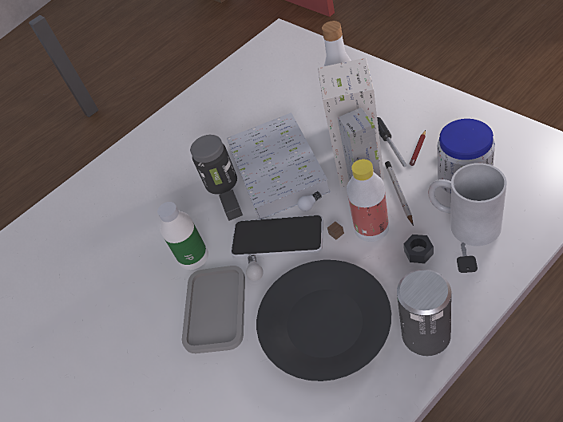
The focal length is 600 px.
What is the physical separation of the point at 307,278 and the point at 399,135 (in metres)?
0.342

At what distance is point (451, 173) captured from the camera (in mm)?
936

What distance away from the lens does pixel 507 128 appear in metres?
1.045

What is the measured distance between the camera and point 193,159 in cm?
104.2

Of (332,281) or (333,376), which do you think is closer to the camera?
(333,376)

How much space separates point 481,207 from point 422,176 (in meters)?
0.190

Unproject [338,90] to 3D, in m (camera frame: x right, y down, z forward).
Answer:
(0.084, -0.180, 0.894)

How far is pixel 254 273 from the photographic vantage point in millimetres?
935

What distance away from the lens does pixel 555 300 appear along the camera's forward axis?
1.487 metres

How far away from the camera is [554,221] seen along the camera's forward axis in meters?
0.910

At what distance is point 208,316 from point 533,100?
4.755ft

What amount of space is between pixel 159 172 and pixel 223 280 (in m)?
0.308

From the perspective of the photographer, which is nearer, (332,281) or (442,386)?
(442,386)

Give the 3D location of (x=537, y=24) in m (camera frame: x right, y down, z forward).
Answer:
(0.911, -0.664, 2.149)

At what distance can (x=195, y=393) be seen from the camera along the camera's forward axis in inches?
33.61

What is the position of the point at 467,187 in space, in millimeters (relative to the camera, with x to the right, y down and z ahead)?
(282, -36, 912)

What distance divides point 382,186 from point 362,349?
237 mm

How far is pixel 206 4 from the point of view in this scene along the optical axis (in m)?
2.721

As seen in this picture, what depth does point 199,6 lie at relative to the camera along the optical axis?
272.1 centimetres

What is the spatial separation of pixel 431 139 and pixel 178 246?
0.483 meters

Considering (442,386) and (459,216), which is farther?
(459,216)
